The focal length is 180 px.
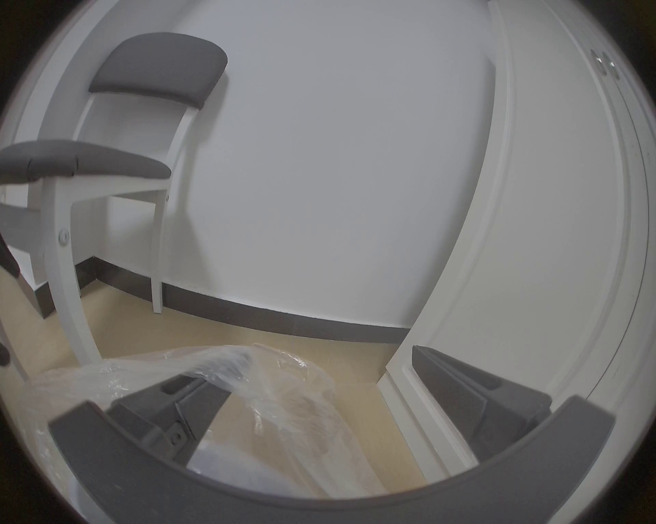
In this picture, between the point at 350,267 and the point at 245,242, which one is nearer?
the point at 245,242

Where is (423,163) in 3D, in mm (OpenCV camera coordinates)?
(323, -332, 500)

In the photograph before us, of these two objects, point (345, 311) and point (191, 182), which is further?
point (345, 311)

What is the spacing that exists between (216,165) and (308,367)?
0.622 metres

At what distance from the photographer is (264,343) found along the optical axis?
52.0 centimetres

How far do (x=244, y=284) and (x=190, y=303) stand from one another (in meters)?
0.205

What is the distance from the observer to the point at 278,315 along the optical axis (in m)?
0.563

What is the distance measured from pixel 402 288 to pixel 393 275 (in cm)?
8.1

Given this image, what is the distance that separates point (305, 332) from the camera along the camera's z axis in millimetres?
611

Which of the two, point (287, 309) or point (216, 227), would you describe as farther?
point (287, 309)

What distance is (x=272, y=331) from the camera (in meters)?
0.578

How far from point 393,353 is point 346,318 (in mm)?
288

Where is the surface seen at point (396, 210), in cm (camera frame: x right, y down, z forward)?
(22.3, -16.8, 53.8)

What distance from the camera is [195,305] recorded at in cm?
48.0

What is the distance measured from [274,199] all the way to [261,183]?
5.7 centimetres

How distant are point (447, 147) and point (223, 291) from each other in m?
0.915

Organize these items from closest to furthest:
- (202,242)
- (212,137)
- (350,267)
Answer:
(212,137) < (202,242) < (350,267)

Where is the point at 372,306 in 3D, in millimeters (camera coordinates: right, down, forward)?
(170, 165, 652)

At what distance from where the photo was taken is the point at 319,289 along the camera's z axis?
571mm

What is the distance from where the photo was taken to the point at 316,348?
0.589 meters

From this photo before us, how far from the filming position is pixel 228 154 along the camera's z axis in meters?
0.373

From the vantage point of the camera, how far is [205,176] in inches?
14.87

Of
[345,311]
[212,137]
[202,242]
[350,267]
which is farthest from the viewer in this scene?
[345,311]
